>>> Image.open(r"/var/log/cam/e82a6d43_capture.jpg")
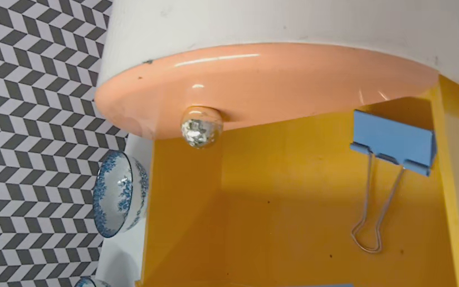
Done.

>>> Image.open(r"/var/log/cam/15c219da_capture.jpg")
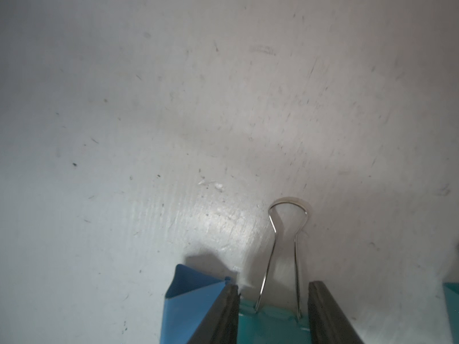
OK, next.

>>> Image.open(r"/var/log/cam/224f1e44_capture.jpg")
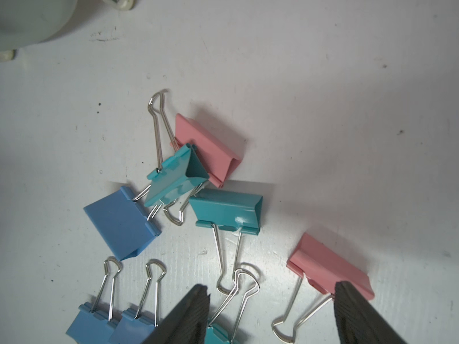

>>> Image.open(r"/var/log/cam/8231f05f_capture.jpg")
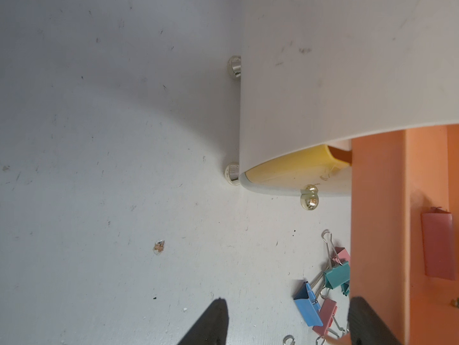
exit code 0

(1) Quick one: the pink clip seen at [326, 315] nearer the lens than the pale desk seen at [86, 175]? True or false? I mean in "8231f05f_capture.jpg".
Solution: false
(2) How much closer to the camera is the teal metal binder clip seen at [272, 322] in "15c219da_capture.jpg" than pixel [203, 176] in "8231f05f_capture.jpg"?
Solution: 163 millimeters
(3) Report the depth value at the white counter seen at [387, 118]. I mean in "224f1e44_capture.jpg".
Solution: 106 millimeters
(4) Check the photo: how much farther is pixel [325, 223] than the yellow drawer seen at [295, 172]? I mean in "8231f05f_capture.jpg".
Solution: 209 millimeters
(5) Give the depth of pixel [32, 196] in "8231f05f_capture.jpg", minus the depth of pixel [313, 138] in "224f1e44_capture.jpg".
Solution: 74 millimeters
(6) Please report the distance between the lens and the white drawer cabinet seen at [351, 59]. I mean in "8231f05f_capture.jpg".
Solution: 96 millimeters
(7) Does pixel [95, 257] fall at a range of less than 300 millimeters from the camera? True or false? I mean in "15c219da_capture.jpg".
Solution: true
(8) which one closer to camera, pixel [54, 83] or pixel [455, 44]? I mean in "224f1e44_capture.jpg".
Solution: pixel [455, 44]
